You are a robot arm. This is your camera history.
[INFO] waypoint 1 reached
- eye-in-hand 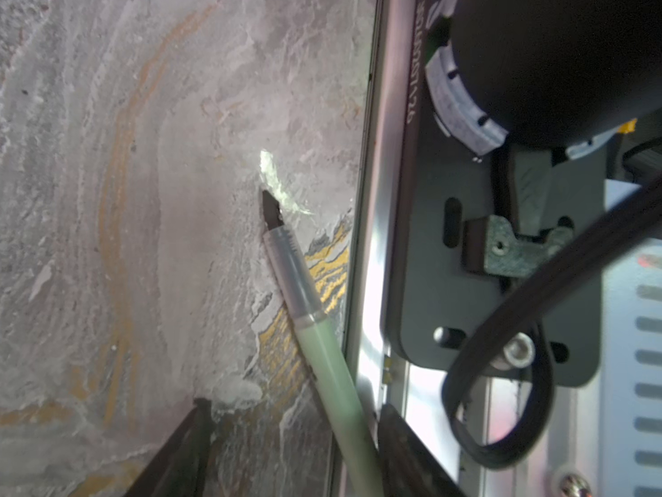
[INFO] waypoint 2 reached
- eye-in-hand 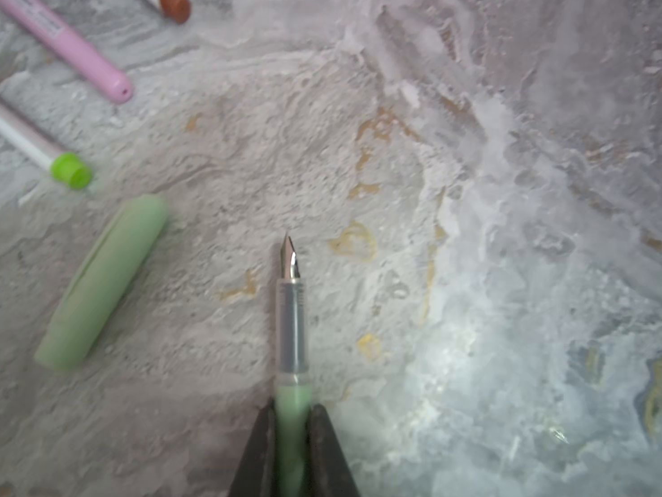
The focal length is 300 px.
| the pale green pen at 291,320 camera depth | 0.100 m. |
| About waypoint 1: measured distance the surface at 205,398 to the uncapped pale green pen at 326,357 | 0.041 m. |
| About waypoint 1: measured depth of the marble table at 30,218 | 0.089 m. |
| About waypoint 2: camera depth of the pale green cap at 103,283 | 0.089 m. |
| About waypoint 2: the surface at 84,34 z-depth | 0.113 m. |
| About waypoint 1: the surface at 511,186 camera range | 0.104 m. |
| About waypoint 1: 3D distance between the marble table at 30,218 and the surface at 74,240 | 0.016 m. |
